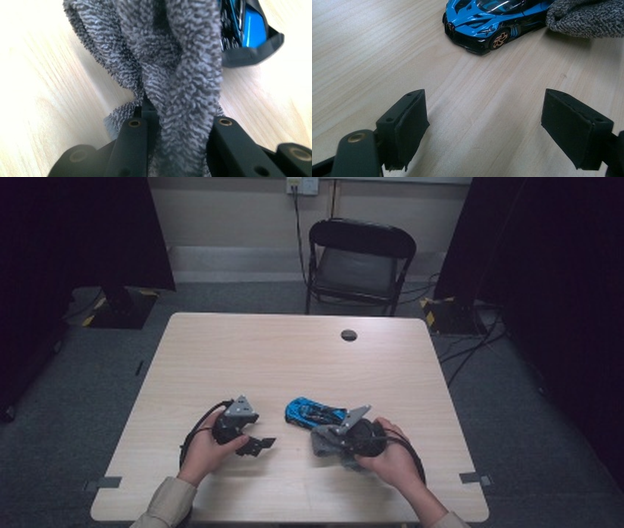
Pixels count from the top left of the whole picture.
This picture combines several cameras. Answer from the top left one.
distance from the car at (249, 33) to the spot at (17, 25) (mm)	172
the car at (249, 33) camera depth (mm)	109
depth to the spot at (301, 62) (mm)	148
nearer the camera, the spot at (17, 25) or the spot at (121, 7)	spot at (121, 7)
the spot at (20, 67) range from camera (mm)	118
range delta the spot at (227, 62) minus the spot at (215, 20) (mm)	43
lens-to-spot at (198, 99) distance (mm)	66
